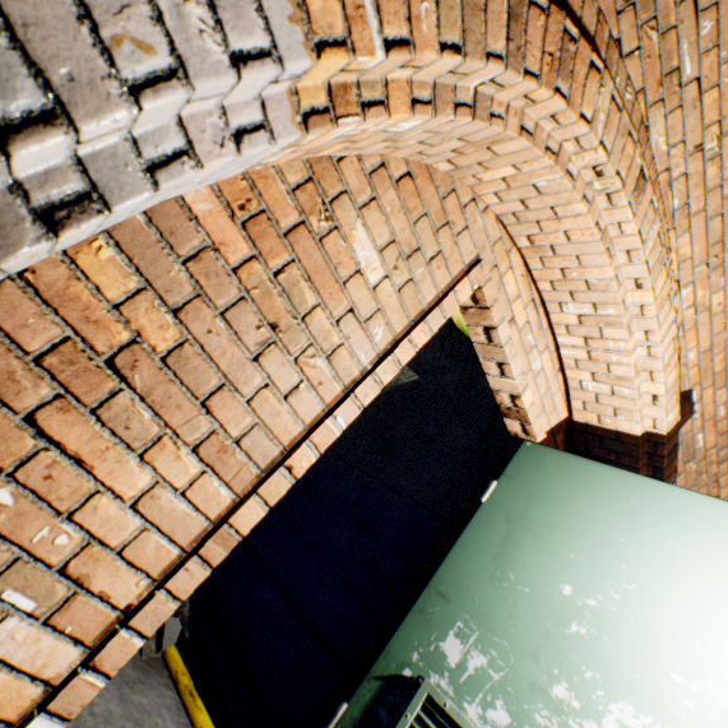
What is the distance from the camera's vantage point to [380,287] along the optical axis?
58.0 inches

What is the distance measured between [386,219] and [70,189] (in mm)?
1041

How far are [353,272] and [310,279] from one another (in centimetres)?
17

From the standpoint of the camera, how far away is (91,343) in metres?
0.96

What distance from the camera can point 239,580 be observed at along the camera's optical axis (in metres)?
2.97

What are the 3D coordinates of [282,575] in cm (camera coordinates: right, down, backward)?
(-56, 145, -283)

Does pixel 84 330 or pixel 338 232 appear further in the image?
pixel 338 232

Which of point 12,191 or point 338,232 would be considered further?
point 338,232

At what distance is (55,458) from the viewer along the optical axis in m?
0.95

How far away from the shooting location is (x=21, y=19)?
449mm

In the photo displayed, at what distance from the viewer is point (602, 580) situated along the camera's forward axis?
166cm

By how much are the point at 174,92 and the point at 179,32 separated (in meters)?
0.08

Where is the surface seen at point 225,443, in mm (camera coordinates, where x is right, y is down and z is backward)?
(-405, 229, -1198)

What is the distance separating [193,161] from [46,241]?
0.82 ft

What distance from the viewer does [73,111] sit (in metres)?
0.49

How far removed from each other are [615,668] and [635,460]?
1189mm

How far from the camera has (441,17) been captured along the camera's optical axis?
32.4 inches

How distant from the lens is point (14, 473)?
909 mm

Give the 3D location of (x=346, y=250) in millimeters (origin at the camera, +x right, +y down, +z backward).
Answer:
(-59, -382, -1358)

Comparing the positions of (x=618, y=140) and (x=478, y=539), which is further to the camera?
(x=478, y=539)

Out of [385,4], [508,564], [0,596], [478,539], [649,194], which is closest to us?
[385,4]

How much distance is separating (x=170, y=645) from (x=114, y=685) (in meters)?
0.57

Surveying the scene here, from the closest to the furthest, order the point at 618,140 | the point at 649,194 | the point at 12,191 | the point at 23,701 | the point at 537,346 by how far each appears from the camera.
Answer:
the point at 12,191 < the point at 23,701 < the point at 618,140 < the point at 649,194 < the point at 537,346
